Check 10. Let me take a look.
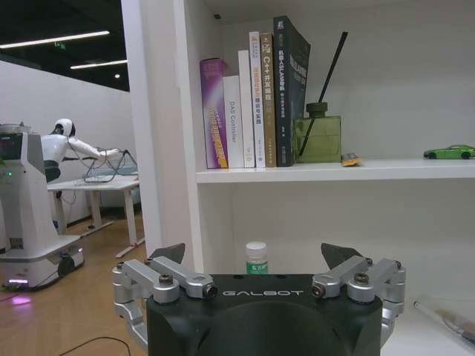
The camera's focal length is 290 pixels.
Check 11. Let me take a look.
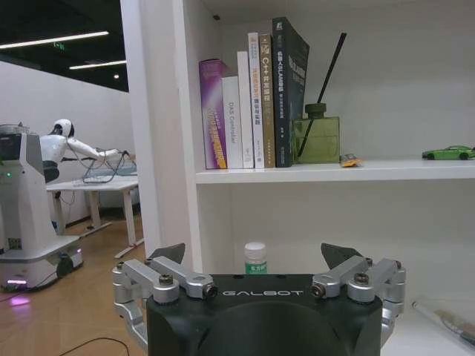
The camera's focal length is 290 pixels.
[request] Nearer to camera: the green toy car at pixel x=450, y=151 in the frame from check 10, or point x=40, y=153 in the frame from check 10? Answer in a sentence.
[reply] The green toy car at pixel x=450, y=151 in the frame from check 10 is closer to the camera.
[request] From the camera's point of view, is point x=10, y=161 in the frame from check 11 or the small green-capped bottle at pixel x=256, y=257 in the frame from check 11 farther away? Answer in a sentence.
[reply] I think point x=10, y=161 in the frame from check 11.
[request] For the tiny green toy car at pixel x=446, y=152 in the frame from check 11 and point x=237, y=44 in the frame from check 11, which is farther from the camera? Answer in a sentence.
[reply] The more distant is point x=237, y=44 in the frame from check 11.
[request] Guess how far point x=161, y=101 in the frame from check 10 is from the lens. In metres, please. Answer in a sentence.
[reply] The camera is 0.77 m from point x=161, y=101 in the frame from check 10.
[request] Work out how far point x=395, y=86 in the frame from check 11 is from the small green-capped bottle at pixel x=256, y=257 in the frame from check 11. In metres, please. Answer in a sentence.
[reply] I'd say 0.48 m.
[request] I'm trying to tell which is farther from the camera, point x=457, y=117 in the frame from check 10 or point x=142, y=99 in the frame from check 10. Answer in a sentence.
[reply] Point x=142, y=99 in the frame from check 10 is farther.
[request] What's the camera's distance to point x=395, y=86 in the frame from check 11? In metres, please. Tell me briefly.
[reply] Around 0.64 m.
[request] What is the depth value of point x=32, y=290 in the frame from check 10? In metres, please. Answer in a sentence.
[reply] I'd estimate 2.38 m.
